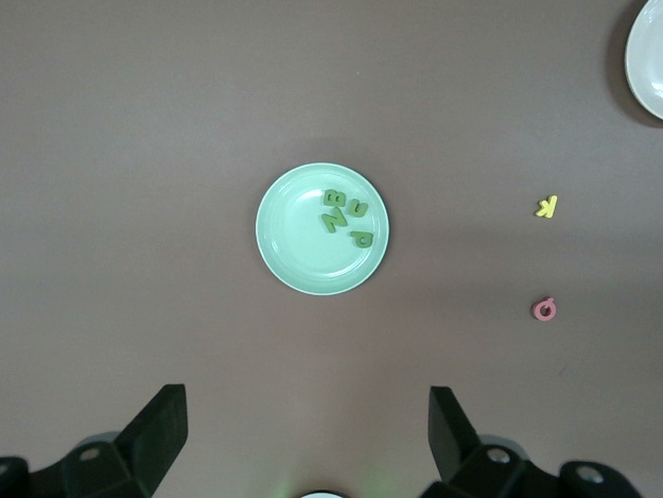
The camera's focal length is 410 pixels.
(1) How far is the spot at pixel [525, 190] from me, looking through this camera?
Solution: Somewhere near 61.6 centimeters.
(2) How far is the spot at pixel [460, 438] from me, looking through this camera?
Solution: Somewhere near 11.5 centimeters.
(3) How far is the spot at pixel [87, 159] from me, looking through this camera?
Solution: Somewhere near 64.0 centimeters.
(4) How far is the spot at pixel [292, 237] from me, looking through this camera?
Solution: Somewhere near 64.2 centimeters.
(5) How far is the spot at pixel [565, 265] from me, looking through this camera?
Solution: Somewhere near 63.2 centimeters.
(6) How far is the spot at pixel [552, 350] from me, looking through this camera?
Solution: Somewhere near 65.6 centimeters.
